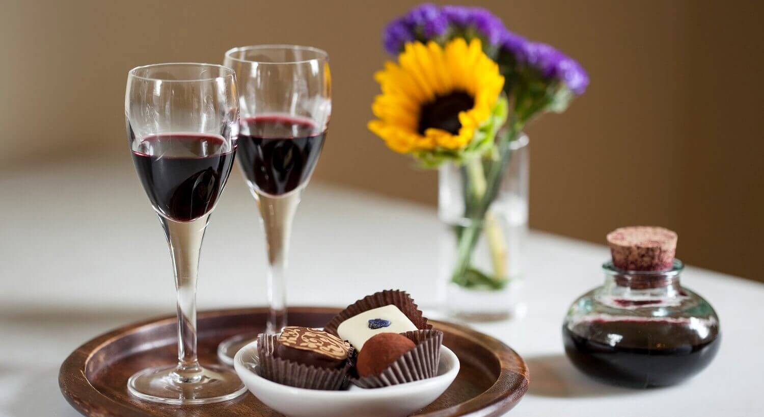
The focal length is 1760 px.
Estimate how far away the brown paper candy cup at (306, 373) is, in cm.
90.3
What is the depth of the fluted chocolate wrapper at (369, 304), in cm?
98.1
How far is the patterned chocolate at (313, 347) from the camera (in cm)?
90.8
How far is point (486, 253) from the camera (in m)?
1.169
